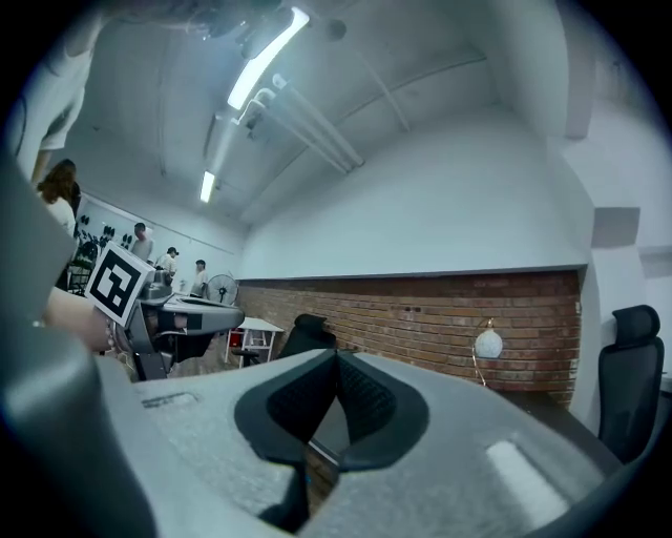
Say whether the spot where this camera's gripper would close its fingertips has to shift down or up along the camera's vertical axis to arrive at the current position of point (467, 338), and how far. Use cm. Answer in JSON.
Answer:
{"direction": "down", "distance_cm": 36.8}

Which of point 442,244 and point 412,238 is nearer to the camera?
point 442,244

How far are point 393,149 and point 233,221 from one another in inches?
171.47

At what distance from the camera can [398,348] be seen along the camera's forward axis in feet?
3.33

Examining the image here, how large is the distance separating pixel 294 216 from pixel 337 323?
5.997 feet

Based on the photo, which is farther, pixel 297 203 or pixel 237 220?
pixel 237 220

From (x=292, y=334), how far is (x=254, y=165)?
8.725 feet

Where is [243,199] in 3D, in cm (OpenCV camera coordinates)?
(-215.7, -157.5, 309.8)

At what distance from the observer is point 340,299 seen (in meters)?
1.49

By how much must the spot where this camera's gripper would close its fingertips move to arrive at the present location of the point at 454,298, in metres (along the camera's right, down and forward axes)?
(0.752, 0.141, 0.779)

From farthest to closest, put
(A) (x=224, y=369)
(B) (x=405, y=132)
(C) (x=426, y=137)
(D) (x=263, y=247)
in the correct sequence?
1. (D) (x=263, y=247)
2. (A) (x=224, y=369)
3. (B) (x=405, y=132)
4. (C) (x=426, y=137)

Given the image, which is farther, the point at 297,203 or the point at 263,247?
the point at 263,247

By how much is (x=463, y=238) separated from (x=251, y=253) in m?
3.85

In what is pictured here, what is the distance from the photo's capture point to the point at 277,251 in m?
2.46

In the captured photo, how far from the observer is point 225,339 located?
2.75 metres

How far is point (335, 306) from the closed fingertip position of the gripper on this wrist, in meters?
1.44

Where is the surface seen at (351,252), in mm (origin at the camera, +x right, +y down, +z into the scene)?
(113, -145, 1412)

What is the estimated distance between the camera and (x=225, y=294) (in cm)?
335.2

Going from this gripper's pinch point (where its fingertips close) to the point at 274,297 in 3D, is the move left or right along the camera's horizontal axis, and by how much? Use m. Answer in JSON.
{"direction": "left", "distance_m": 0.988}

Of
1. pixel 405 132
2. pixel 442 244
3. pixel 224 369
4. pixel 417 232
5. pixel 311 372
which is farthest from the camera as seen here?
pixel 224 369

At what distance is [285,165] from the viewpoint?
219.9 cm

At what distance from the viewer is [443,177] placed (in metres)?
1.01

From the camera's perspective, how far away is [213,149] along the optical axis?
1762mm

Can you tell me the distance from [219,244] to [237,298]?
5.047 ft

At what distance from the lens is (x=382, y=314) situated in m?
1.18

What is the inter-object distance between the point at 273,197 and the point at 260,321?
2.41 m

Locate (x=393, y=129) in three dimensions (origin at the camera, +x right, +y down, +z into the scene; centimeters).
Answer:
(64.7, -165.3, 147.2)
